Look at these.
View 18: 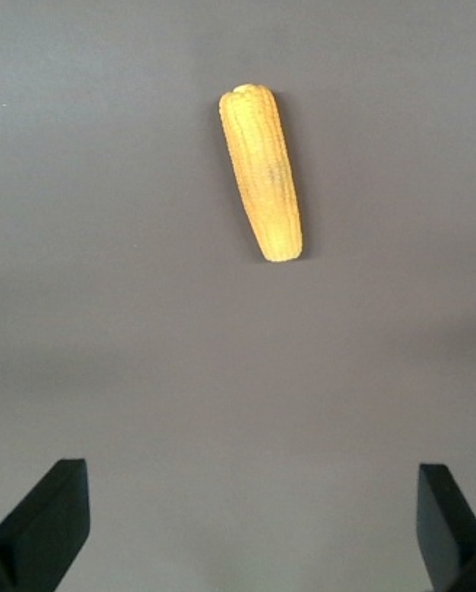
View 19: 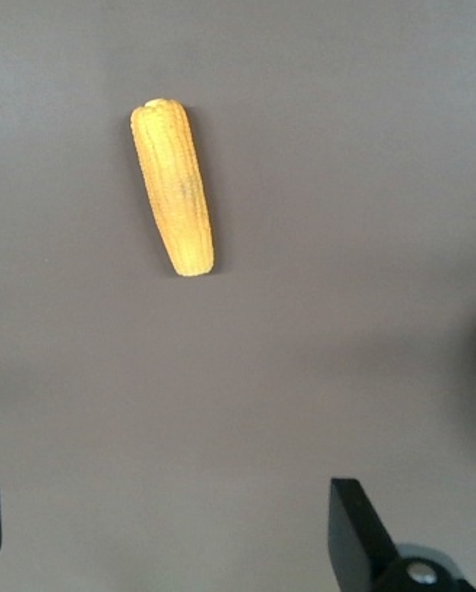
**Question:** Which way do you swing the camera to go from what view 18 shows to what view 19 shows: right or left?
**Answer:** Right.

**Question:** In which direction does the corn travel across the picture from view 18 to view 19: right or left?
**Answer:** Left.

